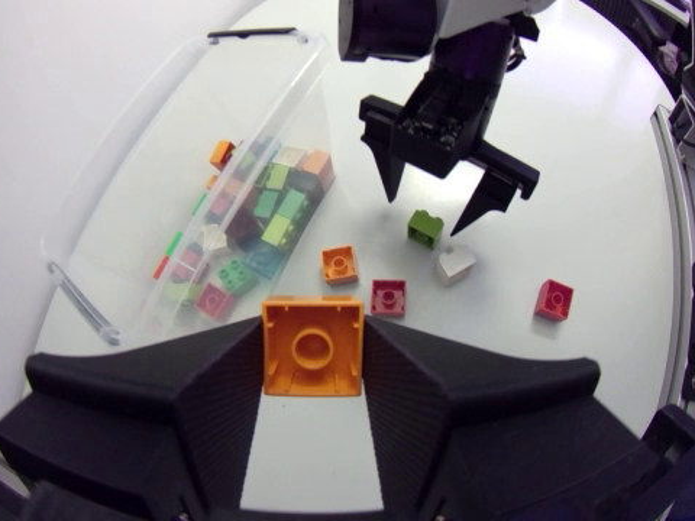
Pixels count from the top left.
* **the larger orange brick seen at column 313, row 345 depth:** 106 millimeters.
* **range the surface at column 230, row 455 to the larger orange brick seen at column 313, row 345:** 47 millimeters.
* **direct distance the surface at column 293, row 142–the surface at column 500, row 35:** 183 millimeters.
